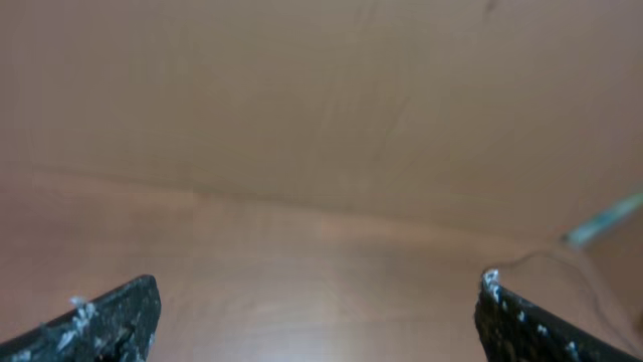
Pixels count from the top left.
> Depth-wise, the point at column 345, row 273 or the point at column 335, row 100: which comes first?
The point at column 335, row 100
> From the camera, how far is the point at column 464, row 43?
53.4 cm
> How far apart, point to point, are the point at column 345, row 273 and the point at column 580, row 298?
66.6 cm
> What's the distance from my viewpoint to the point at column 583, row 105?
62.7 cm
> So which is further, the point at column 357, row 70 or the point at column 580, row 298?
The point at column 580, row 298
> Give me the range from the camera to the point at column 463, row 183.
77.2 cm
